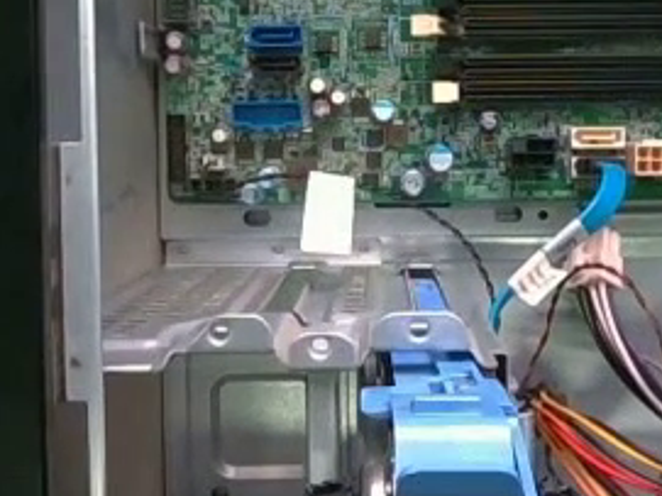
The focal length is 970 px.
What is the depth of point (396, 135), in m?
0.314
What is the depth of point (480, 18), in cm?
31.1
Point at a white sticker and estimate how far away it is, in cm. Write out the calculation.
Location: (328, 194)
Endpoints: (325, 255), (331, 175)
Size in pixels = √((331 − 325)² + (255 − 175)²) = 80 px
True size ≈ 2.3 cm
Depth = focal length × true size ÷ size in pixels = 970 × 2.3 ÷ 80 = 27.9 cm
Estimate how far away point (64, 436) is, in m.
0.164
